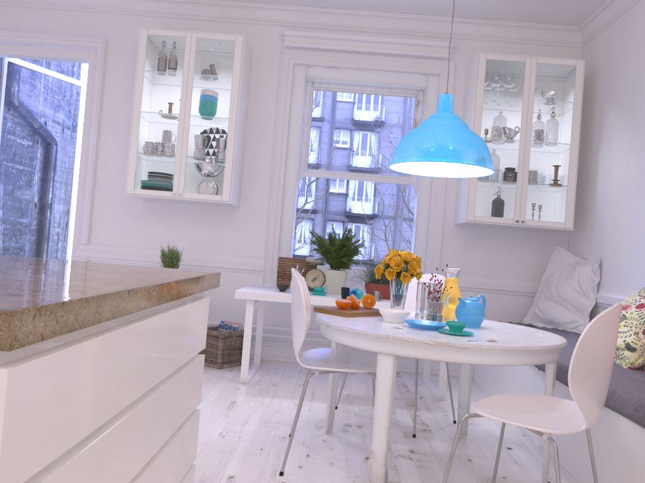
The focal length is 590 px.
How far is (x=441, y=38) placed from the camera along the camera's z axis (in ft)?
16.1

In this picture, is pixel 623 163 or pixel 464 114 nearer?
pixel 623 163

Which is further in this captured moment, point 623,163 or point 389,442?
point 623,163

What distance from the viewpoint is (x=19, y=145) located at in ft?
17.9

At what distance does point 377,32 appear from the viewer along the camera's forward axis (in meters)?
4.93

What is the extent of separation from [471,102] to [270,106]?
1638mm

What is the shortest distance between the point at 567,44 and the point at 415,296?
8.97ft

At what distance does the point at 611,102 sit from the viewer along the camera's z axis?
14.0 ft

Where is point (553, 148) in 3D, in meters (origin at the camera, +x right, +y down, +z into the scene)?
(1.76, -0.71, 4.49)

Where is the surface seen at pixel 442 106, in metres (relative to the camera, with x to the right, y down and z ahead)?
(0.64, -0.71, 3.13)

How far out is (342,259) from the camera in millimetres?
4277

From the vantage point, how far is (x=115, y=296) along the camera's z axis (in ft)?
3.13

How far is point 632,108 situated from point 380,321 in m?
2.53

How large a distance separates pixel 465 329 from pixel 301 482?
971 millimetres

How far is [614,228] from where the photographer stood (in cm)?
407

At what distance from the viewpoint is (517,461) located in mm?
2834

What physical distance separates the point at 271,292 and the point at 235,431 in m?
1.25

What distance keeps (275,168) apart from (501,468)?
3.01 metres

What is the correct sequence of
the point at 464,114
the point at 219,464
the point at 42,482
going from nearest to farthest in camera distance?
the point at 42,482 → the point at 219,464 → the point at 464,114

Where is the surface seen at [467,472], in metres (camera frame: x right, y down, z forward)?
(0.65, 1.03, 2.63)

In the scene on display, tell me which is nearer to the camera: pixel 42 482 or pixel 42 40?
pixel 42 482

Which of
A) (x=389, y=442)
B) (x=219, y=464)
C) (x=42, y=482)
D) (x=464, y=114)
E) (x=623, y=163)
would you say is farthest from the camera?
(x=464, y=114)

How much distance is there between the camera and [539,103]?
4.50m
